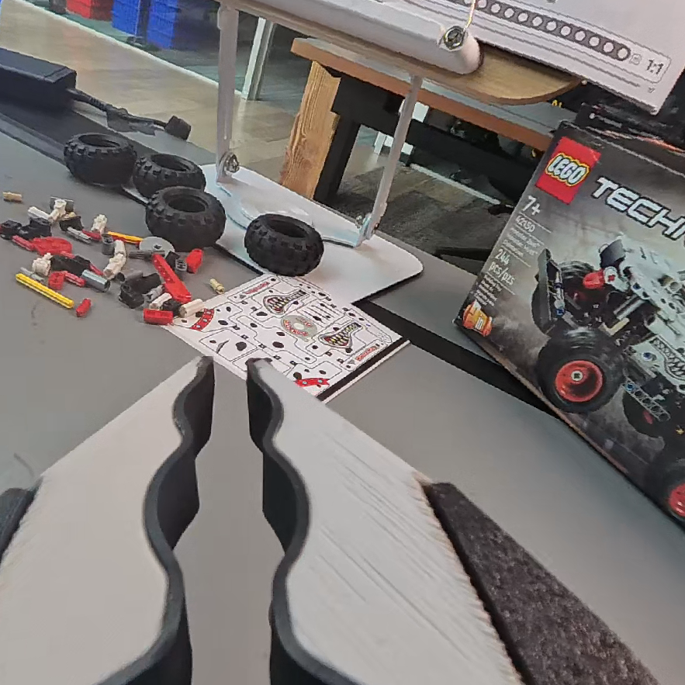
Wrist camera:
Of the surface at (273, 320) and the surface at (574, 531), the one nearer the lens is the surface at (574, 531).
The scene depth at the surface at (46, 108) is 0.600m.
The real-world distance between the surface at (656, 541) and the surface at (418, 162) is approximately 3.921m.
The surface at (537, 665) has a depth from the camera of 0.070m.
From the lens, the surface at (656, 541) is about 0.335m away.
Relative to the camera, the surface at (565, 70) sits at a depth of 0.390m.
The actual distance between the surface at (574, 531) and the surface at (273, 320) is close to 0.204m.
Measured point to point, the surface at (565, 70) and the surface at (537, 665) are 0.378m apart.
